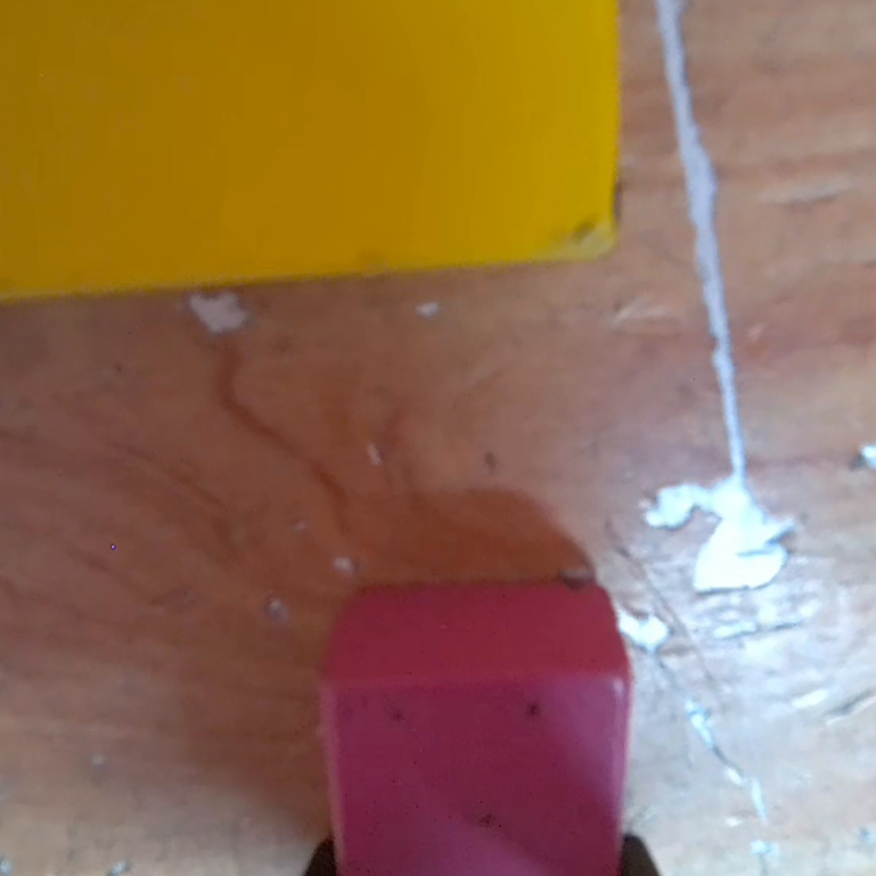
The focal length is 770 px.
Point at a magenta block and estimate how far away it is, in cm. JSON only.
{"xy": [471, 678], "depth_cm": 7.1}
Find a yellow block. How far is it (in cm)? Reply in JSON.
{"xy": [129, 37], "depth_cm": 5.1}
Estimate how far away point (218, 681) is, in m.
0.084
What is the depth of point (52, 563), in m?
0.077
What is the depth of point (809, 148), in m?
0.068
